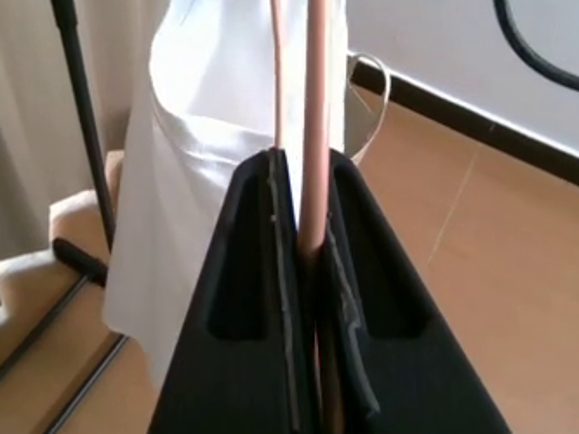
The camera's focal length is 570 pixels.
- Which is more close to camera, pixel (454, 214) or pixel (108, 372)?
= pixel (108, 372)
- What's the length of the vector from pixel (531, 316) to pixel (571, 367) in cm?
= 14
- Check whether the distance from the camera to pixel (576, 356) is below 70 centimetres.
= No.
- How far back from the lens is pixel (531, 316) in cm?
= 143
- Tell me by how much pixel (520, 327) is farther from the camera than pixel (120, 351). Use cm.
= 21
- Checking: how far is pixel (571, 367) from my camera right now in cm?
= 136
